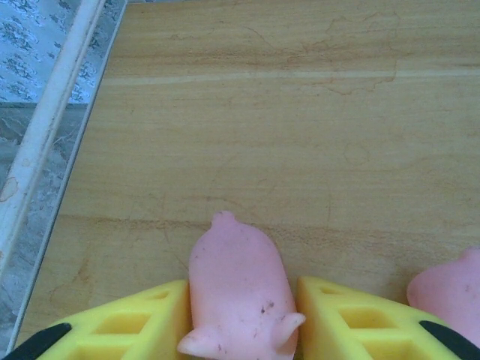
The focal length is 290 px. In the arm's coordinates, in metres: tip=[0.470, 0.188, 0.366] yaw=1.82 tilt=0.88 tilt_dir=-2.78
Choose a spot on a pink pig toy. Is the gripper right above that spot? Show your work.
Pink pig toy: pixel (238, 288)
Spot straight below the gripper: (244, 291)
Error right in the picture: about 0.001 m
Error up in the picture: about 0.000 m
Picture right, in the arm's axes = (cos(yaw), sin(yaw)) = (cos(1.82), sin(1.82)) = (-0.247, 0.969)
Picture up, in the arm's axes = (-sin(yaw), cos(yaw)) = (-0.969, -0.247)
Move = error right * picture right + error up * picture up = 0.001 * (-0.247, 0.969) + 0.000 * (-0.969, -0.247) = (0.000, 0.001) m
Target = tip + move = (0.470, 0.188) + (0.000, 0.001) = (0.470, 0.189) m
Length of the move = sqrt(0.000^2 + 0.001^2) = 0.001 m
Lined up (within 0.02 m)? 0.001 < 0.02, so yes
